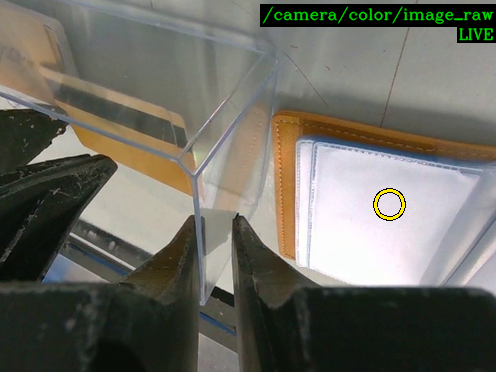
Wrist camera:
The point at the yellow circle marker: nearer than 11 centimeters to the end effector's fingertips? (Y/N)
Y

